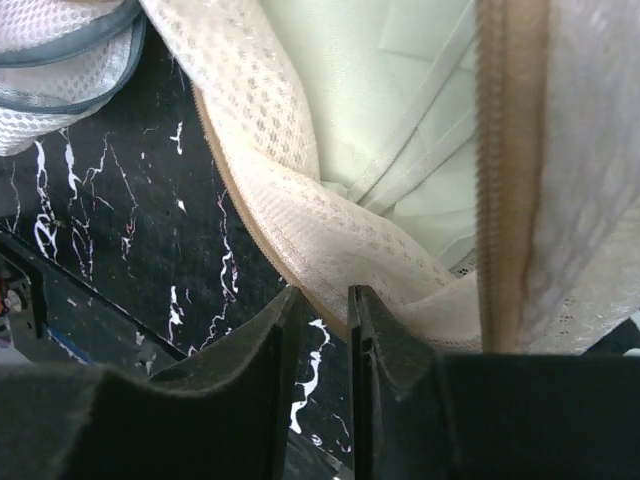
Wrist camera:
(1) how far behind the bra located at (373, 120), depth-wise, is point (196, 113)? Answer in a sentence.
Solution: Seen from the camera, point (196, 113) lies further off than the bra located at (373, 120) by about 4.7 cm.
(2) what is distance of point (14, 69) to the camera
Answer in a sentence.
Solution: The distance from the camera to point (14, 69) comes out to 18.8 cm.
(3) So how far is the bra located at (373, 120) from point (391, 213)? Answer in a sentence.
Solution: The actual distance between the bra located at (373, 120) and point (391, 213) is close to 3.5 cm.
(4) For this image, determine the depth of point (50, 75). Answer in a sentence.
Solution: The picture puts point (50, 75) at a depth of 19.0 cm.
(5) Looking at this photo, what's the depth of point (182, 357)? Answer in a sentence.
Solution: From where the picture was taken, point (182, 357) is about 27.3 cm away.
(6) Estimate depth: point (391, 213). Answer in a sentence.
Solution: Along the camera's viewing axis, point (391, 213) is 16.4 cm out.
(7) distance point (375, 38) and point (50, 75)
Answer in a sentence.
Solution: In the real scene, point (375, 38) and point (50, 75) are separated by 14.0 cm, point to point.
